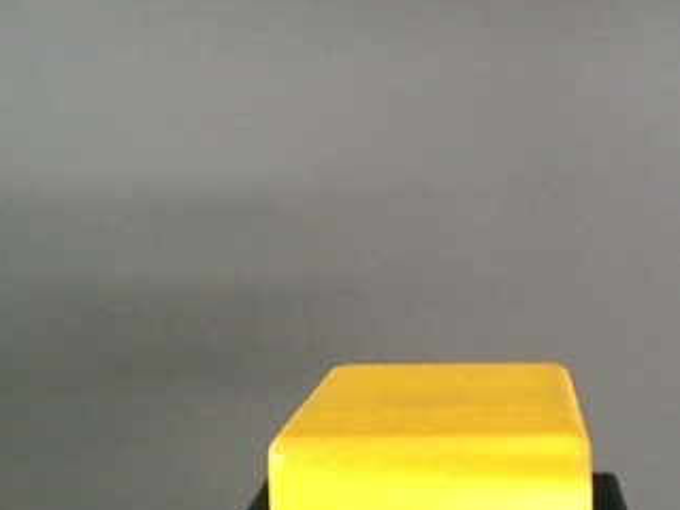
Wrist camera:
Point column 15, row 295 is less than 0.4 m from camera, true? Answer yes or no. no
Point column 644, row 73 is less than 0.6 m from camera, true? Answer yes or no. yes
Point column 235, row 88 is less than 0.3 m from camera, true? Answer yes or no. no
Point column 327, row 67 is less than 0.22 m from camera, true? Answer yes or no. no
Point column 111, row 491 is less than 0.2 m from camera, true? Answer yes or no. no
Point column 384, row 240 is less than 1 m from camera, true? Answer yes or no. yes
